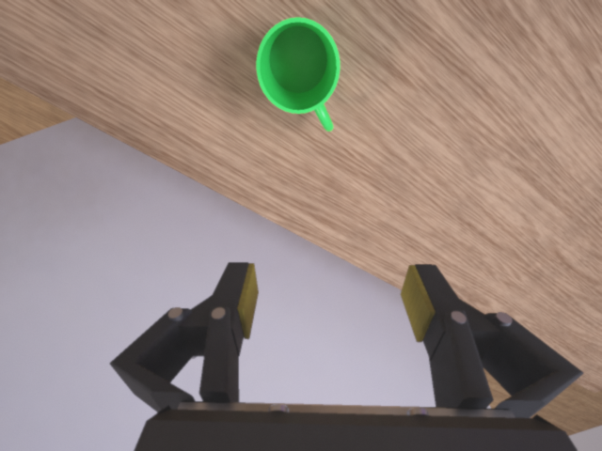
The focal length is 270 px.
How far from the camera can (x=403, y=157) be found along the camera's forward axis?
1.270 ft

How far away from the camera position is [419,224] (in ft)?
1.485

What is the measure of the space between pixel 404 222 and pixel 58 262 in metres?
0.629

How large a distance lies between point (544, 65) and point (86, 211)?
84.1 cm

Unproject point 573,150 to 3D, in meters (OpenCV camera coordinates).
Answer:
(0.381, -0.105, 0.384)

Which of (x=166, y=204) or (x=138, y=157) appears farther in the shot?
(x=138, y=157)

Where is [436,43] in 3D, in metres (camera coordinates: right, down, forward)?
(0.154, -0.207, 0.311)

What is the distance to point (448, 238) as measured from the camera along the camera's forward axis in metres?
0.470

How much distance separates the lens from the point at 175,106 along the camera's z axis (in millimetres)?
347

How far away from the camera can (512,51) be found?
1.036 ft

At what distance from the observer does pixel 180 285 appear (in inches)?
24.53

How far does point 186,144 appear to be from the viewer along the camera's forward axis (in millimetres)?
374

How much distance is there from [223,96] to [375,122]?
19.7 centimetres

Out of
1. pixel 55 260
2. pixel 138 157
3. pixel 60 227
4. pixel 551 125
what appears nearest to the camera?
pixel 551 125

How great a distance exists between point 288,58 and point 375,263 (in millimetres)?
355

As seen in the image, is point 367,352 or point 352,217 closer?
point 352,217

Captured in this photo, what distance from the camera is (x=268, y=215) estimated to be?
441 mm
